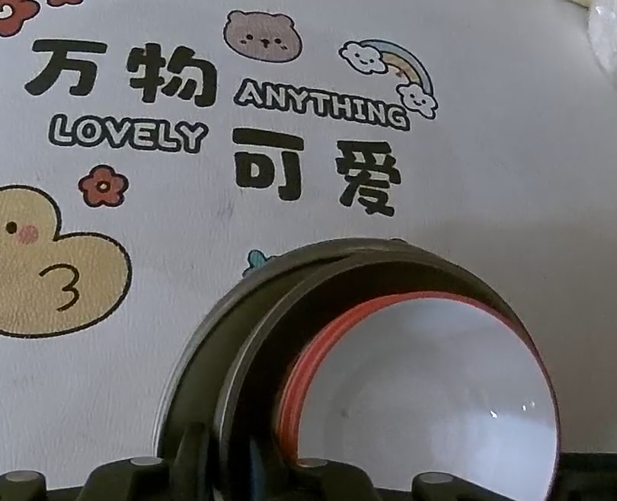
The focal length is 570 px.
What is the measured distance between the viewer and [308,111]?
0.879 feet

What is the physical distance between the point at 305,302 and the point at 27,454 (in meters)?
0.12

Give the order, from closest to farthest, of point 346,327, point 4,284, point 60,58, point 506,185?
1. point 346,327
2. point 4,284
3. point 60,58
4. point 506,185

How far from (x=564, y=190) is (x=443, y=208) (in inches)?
3.84

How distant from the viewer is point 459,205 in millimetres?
284

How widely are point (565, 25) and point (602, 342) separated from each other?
237mm

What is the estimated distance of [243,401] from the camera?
0.475 feet

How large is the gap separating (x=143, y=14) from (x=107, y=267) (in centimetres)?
12.9

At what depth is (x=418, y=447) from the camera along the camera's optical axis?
175mm

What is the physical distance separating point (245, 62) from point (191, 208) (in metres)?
0.08

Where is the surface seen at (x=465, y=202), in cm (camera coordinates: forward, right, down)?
(28.6, 8.1, -2.6)

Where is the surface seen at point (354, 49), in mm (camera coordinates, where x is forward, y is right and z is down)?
(292, 27, -107)

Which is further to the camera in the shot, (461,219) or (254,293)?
(461,219)

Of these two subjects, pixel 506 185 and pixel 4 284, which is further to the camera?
pixel 506 185

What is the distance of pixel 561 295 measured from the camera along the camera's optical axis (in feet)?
0.96

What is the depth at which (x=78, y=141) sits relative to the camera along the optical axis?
0.734 ft

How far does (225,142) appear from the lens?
0.25 m

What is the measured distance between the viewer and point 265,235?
0.24m

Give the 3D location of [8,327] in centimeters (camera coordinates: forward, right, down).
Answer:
(19.2, -11.2, 2.8)

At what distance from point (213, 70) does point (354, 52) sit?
79 millimetres

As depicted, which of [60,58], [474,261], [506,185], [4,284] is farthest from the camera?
[506,185]

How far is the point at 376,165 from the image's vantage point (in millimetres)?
273
